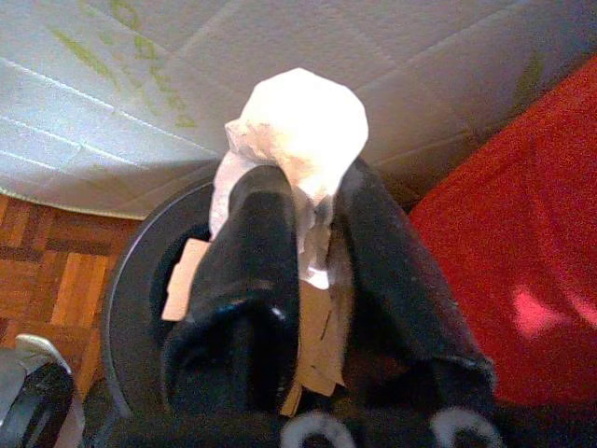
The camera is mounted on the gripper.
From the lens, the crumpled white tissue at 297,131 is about 0.08 m away.
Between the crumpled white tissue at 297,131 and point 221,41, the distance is 0.17 m.
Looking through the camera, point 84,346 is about 0.62 m away.
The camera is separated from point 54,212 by 0.66 m.
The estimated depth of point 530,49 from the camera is 0.20 m.
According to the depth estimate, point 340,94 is 0.08 m from the camera.
